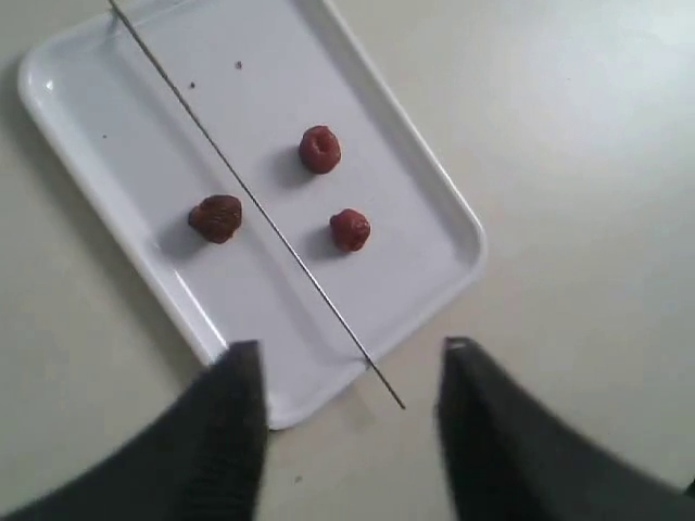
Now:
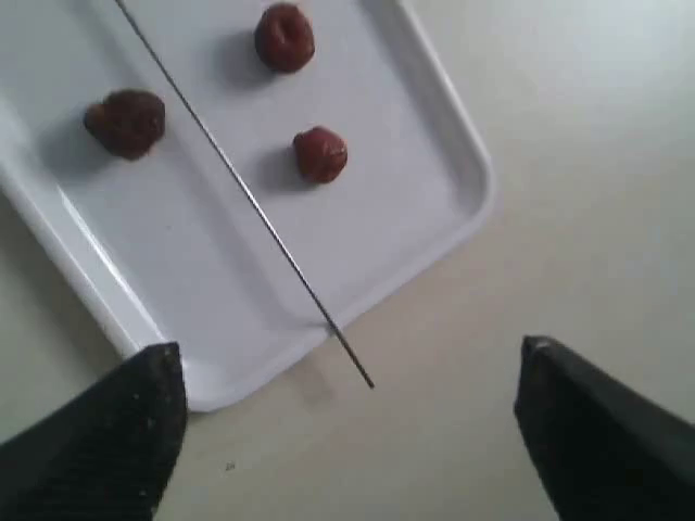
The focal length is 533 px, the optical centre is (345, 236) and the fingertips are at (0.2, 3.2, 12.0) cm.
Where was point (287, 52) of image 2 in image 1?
[322, 159]
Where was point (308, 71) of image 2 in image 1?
[337, 171]
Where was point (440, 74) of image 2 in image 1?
[436, 165]
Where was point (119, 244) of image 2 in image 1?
[213, 303]
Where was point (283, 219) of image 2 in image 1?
[326, 279]
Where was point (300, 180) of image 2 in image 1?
[336, 250]
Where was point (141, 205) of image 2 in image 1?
[227, 274]
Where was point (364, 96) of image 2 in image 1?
[379, 185]
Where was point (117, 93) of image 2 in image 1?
[210, 199]
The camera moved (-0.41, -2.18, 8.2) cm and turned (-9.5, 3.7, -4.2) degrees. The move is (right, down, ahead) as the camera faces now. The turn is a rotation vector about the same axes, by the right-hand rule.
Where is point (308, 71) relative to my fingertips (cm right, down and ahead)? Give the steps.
Same point in image 1: (337, 171)
Lens distortion: small
Corrected for the turn = (337, 171) rotated by (9.5, -3.7, 4.2) degrees = (310, 77)
Parallax in y = 77 − 71 = 6 px, too small to triangulate
Depth by eye ≈ 24.7 cm
Right of the camera = (x − centre x) × depth ÷ focal length = (308 − 345) × 24.7 ÷ 533 = -1.7 cm
Down from the camera = (y − centre y) × depth ÷ focal length = (71 − 236) × 24.7 ÷ 533 = -7.6 cm
Offset = (right, down, depth) − fingertips = (-1.7, -7.6, 24.7) − (0.2, 3.2, 12.0) = (-1.9, -10.8, 12.7) cm
Between the fingers? no
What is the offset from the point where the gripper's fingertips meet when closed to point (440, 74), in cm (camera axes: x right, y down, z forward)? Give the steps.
Same point in image 1: (436, 165)
Lens distortion: small
Corrected for the turn = (436, 165) rotated by (9.5, -3.7, 4.2) degrees = (412, 79)
Parallax in x = 412 − 440 = -28 px
Pixels from centre = 412 − 345 = 67 px
Depth = (focal length × move right − pixels from centre × move ahead) ÷ parallax = (533 × (-0.41) − 67 × 8.2) ÷ (-28) = (-218.53 − 549.4) ÷ (-28) = -767.93 ÷ (-28) = 27.4 cm
Right of the camera = (x − centre x) × depth ÷ focal length = (440 − 345) × 27.4 ÷ 533 = 4.9 cm
Down from the camera = (y − centre y) × depth ÷ focal length = (74 − 236) × 27.4 ÷ 533 = -8.3 cm
Offset = (right, down, depth) − fingertips = (4.9, -8.3, 27.4) − (0.2, 3.2, 12.0) = (4.7, -11.5, 15.4) cm
Between the fingers? no
